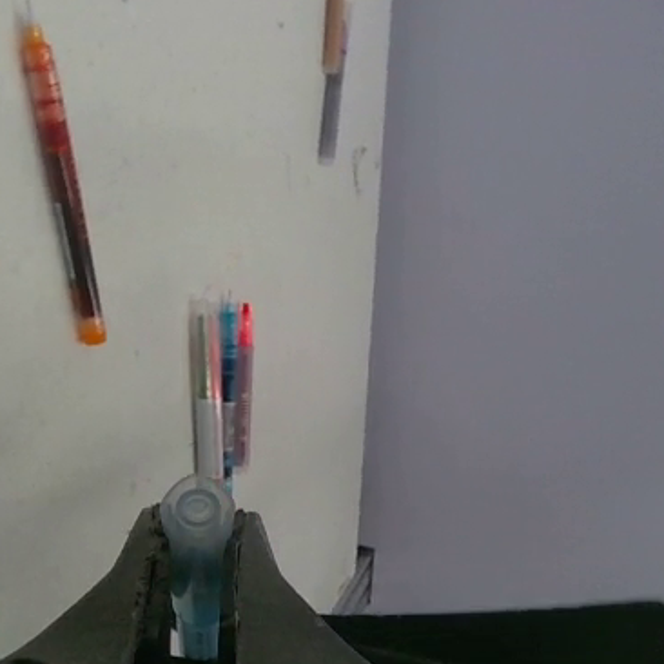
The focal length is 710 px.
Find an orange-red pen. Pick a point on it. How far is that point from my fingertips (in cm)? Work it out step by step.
Where the fingertips would meet: pixel (210, 513), depth ≈ 14.8 cm
Orange-red pen: pixel (58, 202), depth ≈ 25.8 cm
Forward = object depth - fingertip depth = 25.8 - 14.8 = 11.0 cm
Right of the fingertips ≈ -6.2 cm
Down from the fingertips ≈ -9.5 cm
Total distance = √(forward² + right² + down²) = √(11.0² + (-6.2)² + (-9.5)²) = 15.8 cm
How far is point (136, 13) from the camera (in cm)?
29.2
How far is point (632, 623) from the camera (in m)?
0.161
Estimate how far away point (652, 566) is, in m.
0.731
